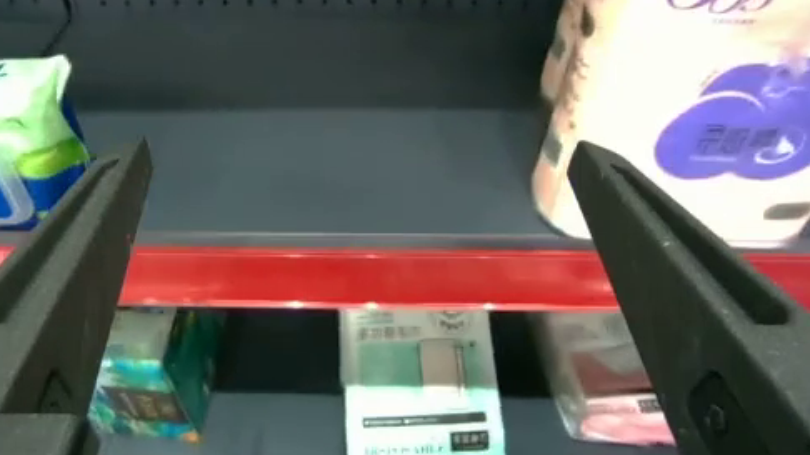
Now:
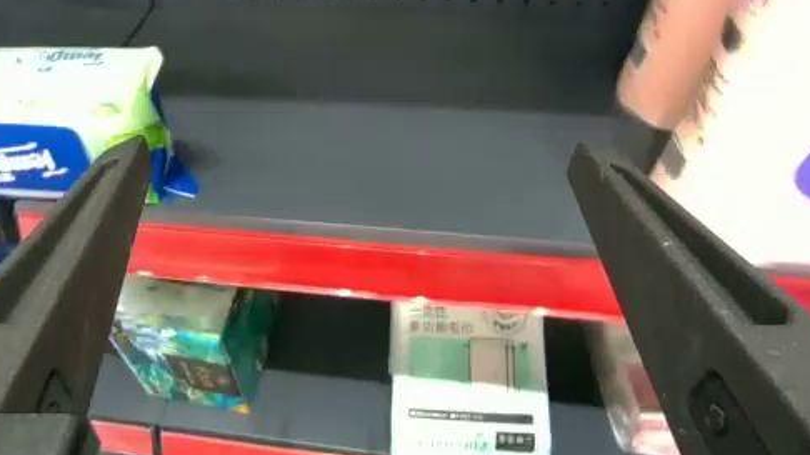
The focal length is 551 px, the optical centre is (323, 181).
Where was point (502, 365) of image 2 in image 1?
[452, 365]
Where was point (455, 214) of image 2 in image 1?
[392, 214]
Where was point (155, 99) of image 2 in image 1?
[68, 112]
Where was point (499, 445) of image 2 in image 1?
[454, 446]
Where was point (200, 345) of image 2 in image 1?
[141, 374]
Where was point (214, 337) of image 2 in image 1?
[155, 364]
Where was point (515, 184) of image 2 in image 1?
[450, 180]
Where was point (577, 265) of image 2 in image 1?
[522, 258]
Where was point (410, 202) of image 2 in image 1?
[346, 205]
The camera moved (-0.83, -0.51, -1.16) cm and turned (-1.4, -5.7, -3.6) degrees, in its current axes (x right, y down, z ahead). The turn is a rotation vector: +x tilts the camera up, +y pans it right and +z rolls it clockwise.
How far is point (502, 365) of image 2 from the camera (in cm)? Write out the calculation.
Same point in image 1: (452, 365)
Lens distortion: small
Corrected for the turn = (452, 365) rotated by (1.4, 5.7, 3.6) degrees = (498, 365)
Parallax in x = 498 - 502 = -4 px, too small to triangulate
Depth ≈ 60.4 cm
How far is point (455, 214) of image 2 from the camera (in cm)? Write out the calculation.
Same point in image 1: (392, 214)
Lens distortion: small
Corrected for the turn = (392, 214) rotated by (1.4, 5.7, 3.6) degrees = (447, 207)
Parallax in x = 447 - 455 = -8 px, too small to triangulate
Depth ≈ 35.0 cm
